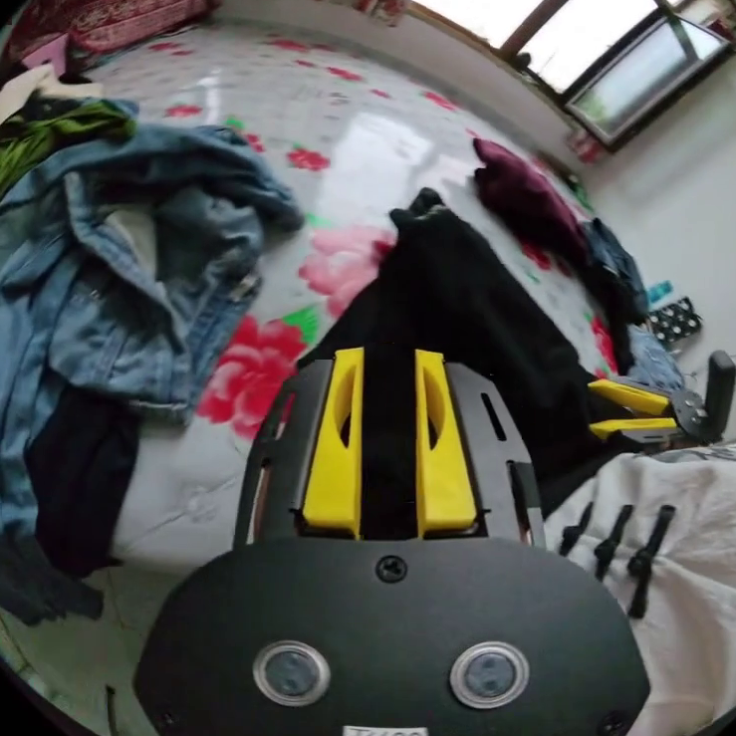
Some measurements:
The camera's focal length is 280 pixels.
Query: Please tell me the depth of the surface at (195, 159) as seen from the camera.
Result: 209mm
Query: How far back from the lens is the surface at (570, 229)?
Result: 584mm
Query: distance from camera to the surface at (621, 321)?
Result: 656mm
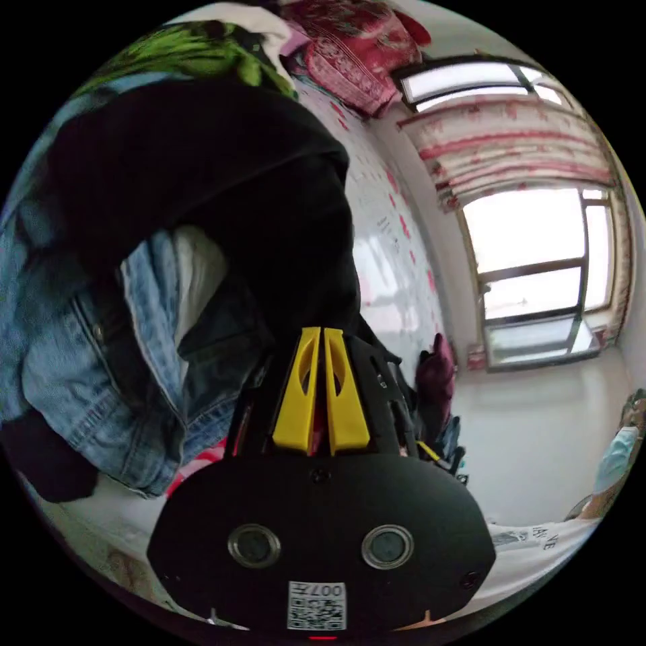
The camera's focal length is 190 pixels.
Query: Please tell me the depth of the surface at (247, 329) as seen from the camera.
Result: 181mm
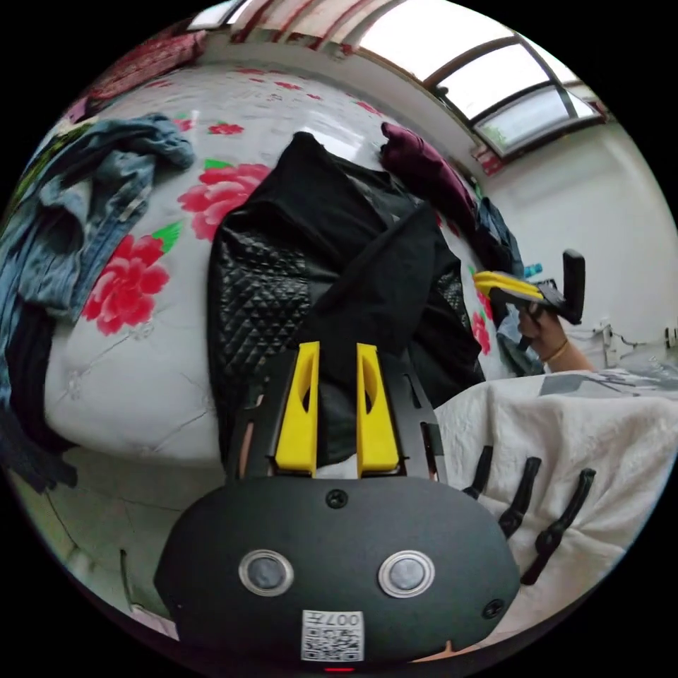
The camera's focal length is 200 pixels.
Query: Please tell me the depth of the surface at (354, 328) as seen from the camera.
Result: 243mm
